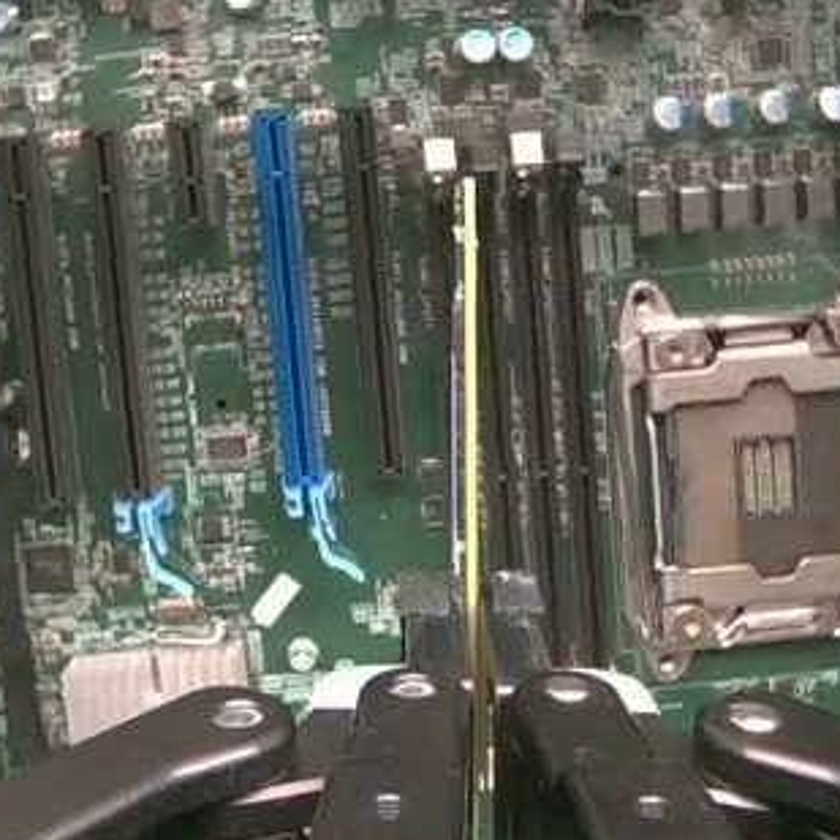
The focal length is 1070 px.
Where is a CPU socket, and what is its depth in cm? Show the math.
Position in the image: (759, 428)
Endpoints: (754, 317), (775, 640)
Size in the image = √((775 - 754)² + (640 - 317)²) = 324 px
Physical size ≈ 8.3 cm
Depth = focal length × physical size / size in the image = 1070 × 8.3 / 324 = 27.4 cm
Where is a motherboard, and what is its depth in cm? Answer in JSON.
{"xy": [770, 137], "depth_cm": 26.9}
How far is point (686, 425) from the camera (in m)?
0.271
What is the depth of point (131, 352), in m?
0.260
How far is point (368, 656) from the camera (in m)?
0.275
